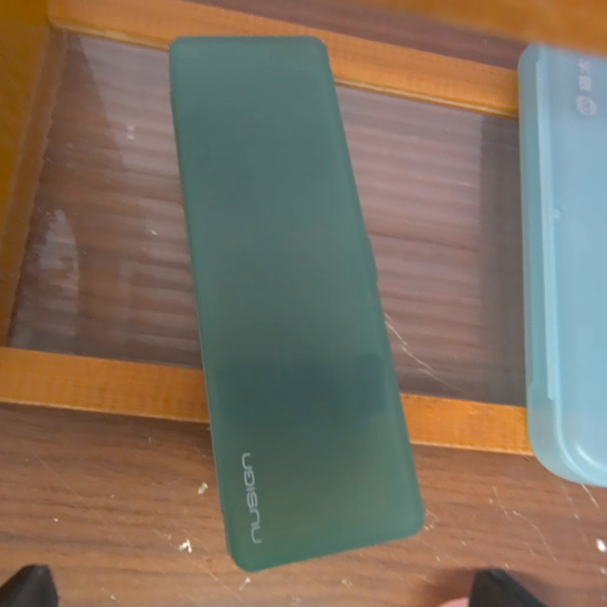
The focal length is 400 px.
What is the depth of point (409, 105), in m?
0.214
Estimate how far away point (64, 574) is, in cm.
16.4
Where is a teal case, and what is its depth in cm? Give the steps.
Location: (314, 462)
Endpoints: (230, 37), (330, 553)
Size in the image = sqrt((330 - 230)^2 + (553 - 37)^2) = 526 px
Physical size: about 19.0 cm
Depth = focal length * physical size / size in the image = 400 * 19.0 / 526 = 14.4 cm
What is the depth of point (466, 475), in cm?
19.3
